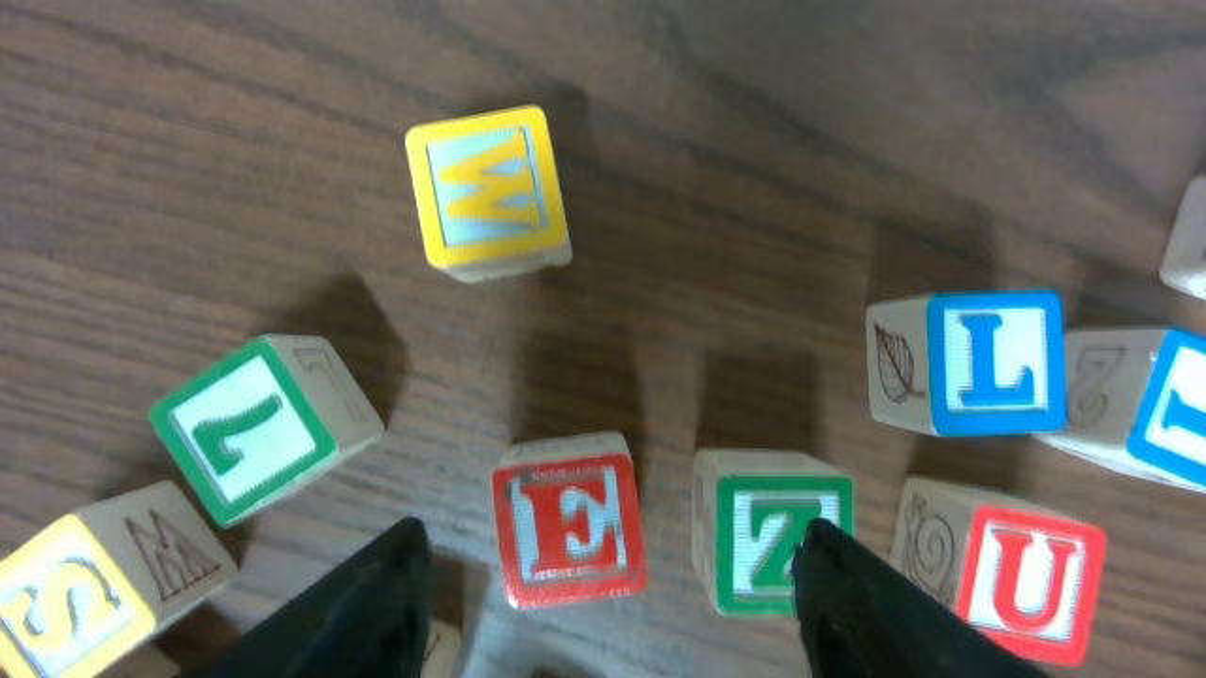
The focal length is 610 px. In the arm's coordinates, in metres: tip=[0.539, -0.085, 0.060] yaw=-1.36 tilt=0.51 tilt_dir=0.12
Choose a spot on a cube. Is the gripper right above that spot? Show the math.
Cube: at (568, 507)
Spot straight below the gripper: (594, 509)
Gap right in the picture ≈ -0.005 m
Gap up in the picture ≈ 0.001 m
Picture right, in the arm's axes = (cos(yaw), sin(yaw)) = (cos(-1.36), sin(-1.36)) = (0.209, -0.978)
Picture up, in the arm's axes = (-sin(yaw), cos(yaw)) = (0.978, 0.209)
Move = gap right × picture right + gap up × picture up = -0.005 × (0.209, -0.978) + 0.001 × (0.978, 0.209) = (0.000, 0.005) m
Target = tip + move = (0.539, -0.085) + (0.000, 0.005) = (0.539, -0.080) m
Length of the move = √(0.000² + 0.005²) = 0.005 m
Lined up (within 0.02 m)? 0.005 < 0.02, so yes
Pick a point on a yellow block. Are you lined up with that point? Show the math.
Yellow block: at (78, 618)
Spot straight below the gripper: (594, 509)
Gap right in the picture ≈ -0.106 m
Gap up in the picture ≈ -0.022 m
Picture right, in the arm's axes = (cos(yaw), sin(yaw)) = (cos(-1.36), sin(-1.36)) = (0.209, -0.978)
Picture up, in the arm's axes = (-sin(yaw), cos(yaw)) = (0.978, 0.209)
Move = gap right × picture right + gap up × picture up = -0.106 × (0.209, -0.978) + (-0.022) × (0.978, 0.209) = (-0.044, 0.099) m
Target = tip + move = (0.539, -0.085) + (-0.044, 0.099) = (0.495, 0.014) m
Length of the move = √((-0.044)² + 0.099²) = 0.108 m
Lined up (within 0.02 m)? 0.108 ≥ 0.02, so no
